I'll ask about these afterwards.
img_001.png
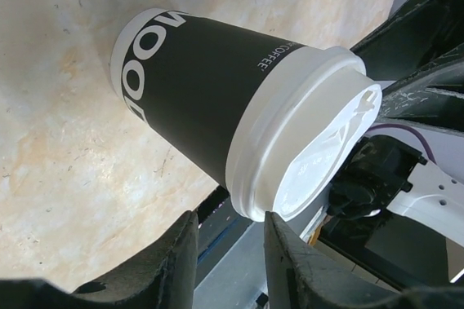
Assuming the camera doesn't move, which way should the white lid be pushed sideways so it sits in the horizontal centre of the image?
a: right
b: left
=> b: left
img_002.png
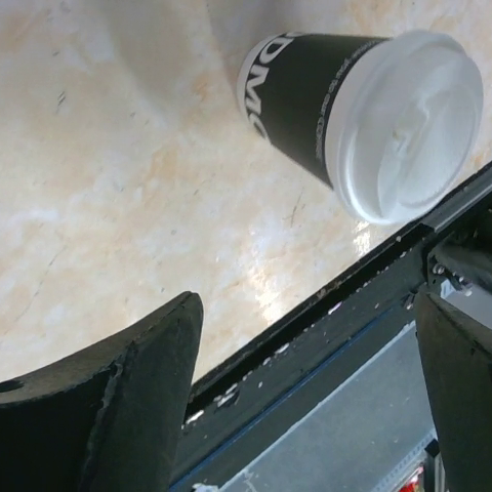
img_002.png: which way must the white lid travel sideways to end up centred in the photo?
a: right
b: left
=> b: left
